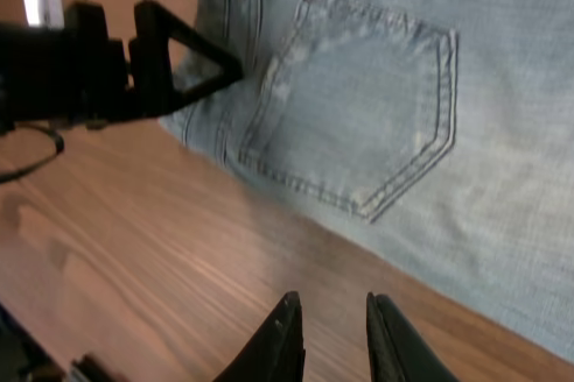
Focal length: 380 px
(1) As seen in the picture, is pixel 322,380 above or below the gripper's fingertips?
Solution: Pixel 322,380 appears below the gripper's fingertips in the picture.
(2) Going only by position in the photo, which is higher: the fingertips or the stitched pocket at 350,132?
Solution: In the photo, the stitched pocket at 350,132 appears higher than the fingertips.
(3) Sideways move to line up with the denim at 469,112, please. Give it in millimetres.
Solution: Probably 74 millimetres right.
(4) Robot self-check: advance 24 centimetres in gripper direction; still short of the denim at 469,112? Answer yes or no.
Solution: No
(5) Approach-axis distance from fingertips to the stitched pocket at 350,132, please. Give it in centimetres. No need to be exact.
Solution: Approx. 17 centimetres.
